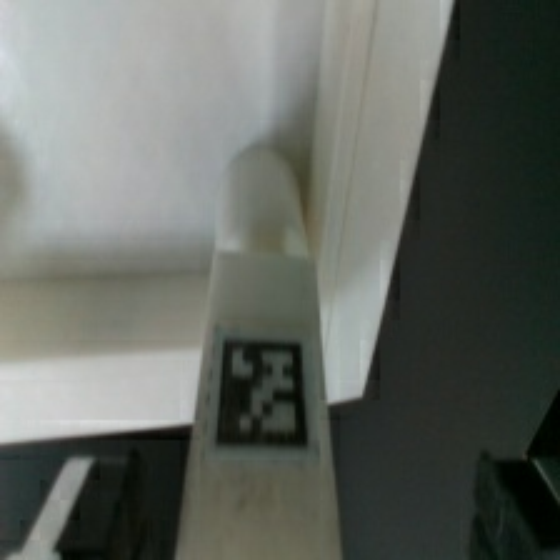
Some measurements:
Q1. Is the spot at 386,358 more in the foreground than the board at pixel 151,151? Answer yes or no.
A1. no

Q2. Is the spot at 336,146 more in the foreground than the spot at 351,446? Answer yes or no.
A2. yes

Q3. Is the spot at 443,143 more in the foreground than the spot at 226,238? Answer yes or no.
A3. no

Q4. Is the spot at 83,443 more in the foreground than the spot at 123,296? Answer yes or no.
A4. no

